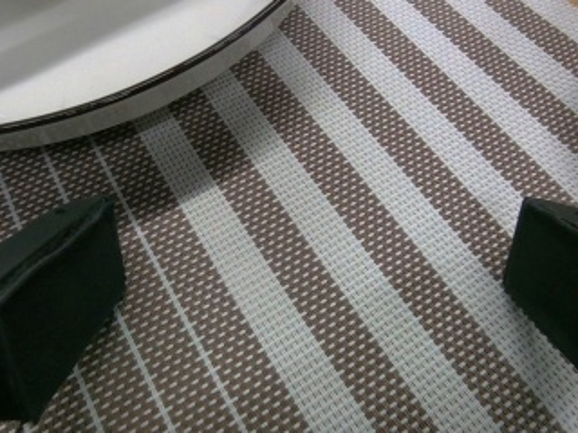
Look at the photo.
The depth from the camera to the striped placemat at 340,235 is 99 millimeters.
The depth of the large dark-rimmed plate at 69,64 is 110 millimeters.
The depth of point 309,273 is 95 millimeters.
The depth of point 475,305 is 93 millimeters.
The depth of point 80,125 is 80 millimeters.
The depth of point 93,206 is 77 millimeters.
